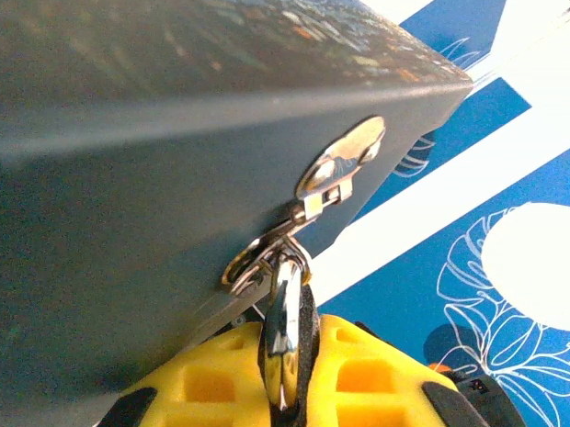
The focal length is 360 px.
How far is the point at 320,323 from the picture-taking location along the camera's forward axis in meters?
0.087

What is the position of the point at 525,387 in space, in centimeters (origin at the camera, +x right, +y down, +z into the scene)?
(41.0, 29.8, 61.6)

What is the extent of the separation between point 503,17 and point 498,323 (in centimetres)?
58.5

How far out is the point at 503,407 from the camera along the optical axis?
215 mm

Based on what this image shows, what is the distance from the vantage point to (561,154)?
2.338 feet

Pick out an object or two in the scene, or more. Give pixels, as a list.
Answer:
- silver hasp (342, 167)

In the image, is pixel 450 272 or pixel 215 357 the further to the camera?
pixel 450 272

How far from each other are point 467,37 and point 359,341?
31.29 inches

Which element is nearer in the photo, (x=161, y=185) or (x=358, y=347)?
(x=161, y=185)

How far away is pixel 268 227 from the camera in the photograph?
7.4cm

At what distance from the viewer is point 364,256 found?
0.761 m

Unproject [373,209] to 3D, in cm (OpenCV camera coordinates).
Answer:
(19.3, -0.8, 78.5)

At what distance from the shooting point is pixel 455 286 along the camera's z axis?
69.4 cm

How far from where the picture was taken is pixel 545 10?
745 millimetres

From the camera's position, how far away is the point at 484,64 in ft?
2.558

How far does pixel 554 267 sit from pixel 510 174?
7.63 inches

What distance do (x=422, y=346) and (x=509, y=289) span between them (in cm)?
19.3

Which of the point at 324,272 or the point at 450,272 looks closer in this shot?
the point at 450,272
